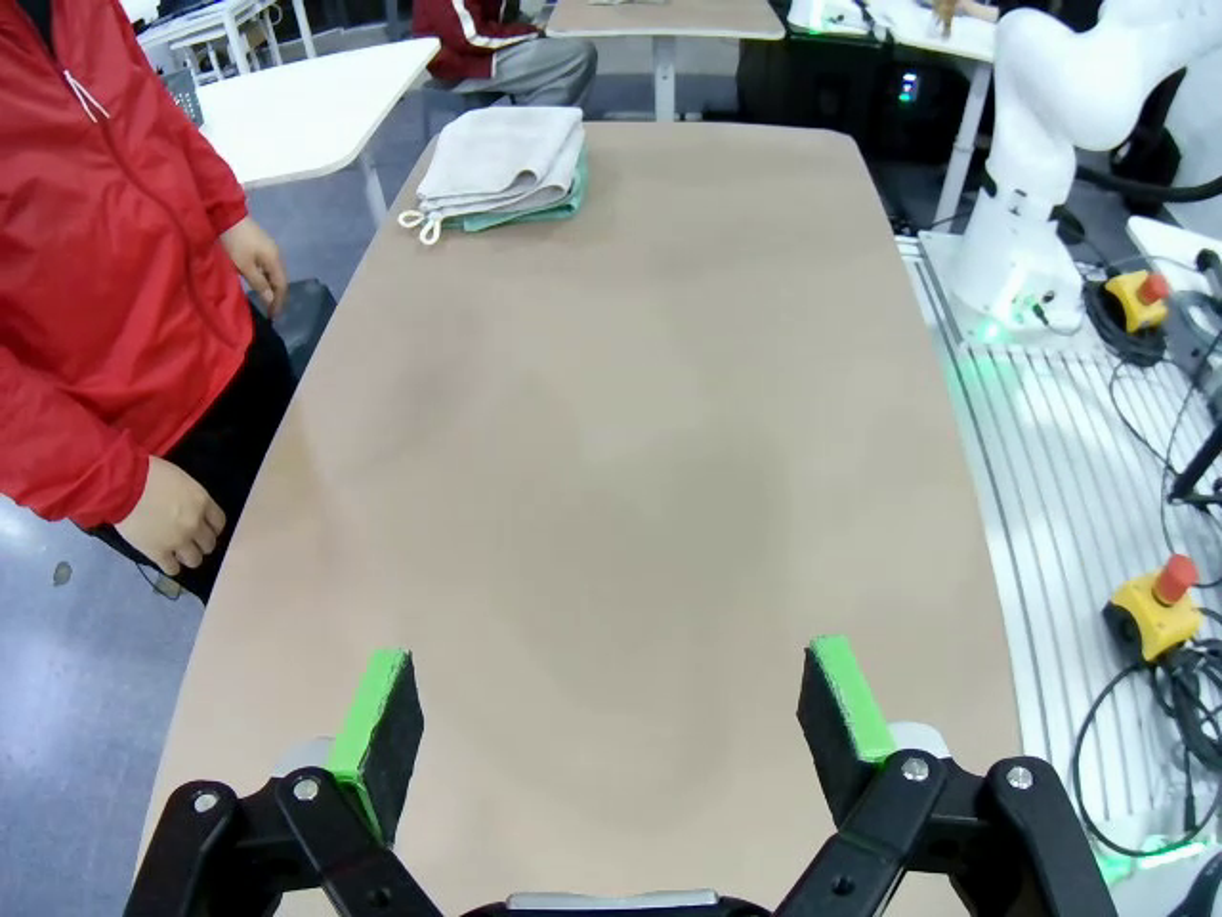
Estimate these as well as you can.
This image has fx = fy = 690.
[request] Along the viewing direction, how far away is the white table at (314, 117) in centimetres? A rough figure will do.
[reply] About 104 centimeters.
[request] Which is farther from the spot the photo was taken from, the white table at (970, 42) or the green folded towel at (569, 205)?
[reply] The white table.
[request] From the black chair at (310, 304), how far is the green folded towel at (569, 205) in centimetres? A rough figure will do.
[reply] About 93 centimeters.
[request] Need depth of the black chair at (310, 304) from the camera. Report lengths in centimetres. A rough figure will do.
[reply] About 143 centimeters.
